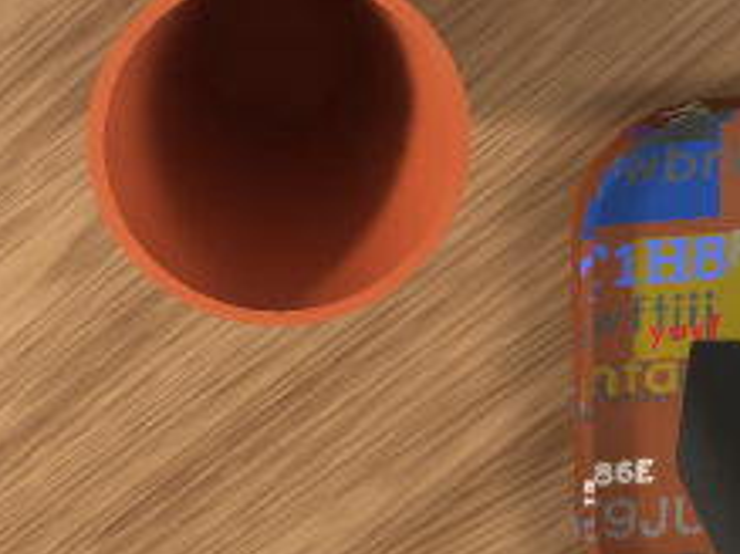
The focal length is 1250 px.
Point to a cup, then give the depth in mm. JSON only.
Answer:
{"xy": [278, 140], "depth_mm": 316}

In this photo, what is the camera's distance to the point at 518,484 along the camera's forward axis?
0.38 m

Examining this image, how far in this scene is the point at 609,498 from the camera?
383 millimetres

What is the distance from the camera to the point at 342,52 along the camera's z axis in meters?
0.33

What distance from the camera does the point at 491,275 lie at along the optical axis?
35.8 cm

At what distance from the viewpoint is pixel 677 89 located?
1.122 feet

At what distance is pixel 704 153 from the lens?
1.134 ft

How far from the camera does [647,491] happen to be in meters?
0.38
